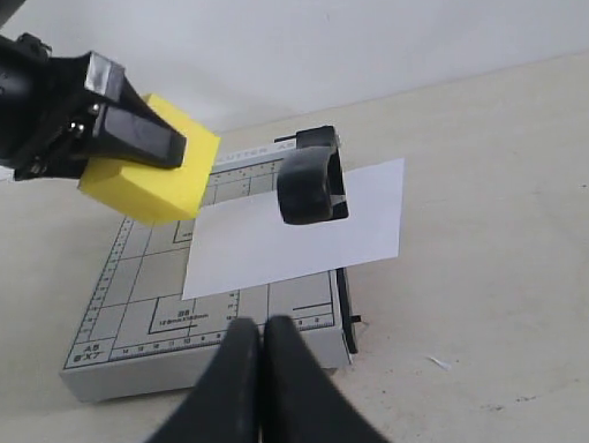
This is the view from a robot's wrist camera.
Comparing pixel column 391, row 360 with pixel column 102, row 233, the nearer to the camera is pixel column 391, row 360.
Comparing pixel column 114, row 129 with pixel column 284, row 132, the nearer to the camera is pixel column 114, row 129.
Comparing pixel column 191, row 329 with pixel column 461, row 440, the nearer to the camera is pixel column 461, row 440.
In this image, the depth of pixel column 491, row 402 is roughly 31 cm.
